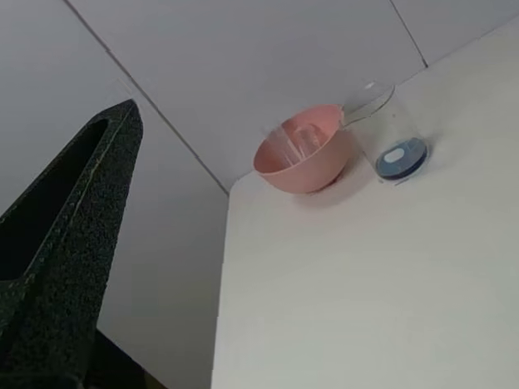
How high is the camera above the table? ~395 millimeters
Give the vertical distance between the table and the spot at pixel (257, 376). ~0 millimeters
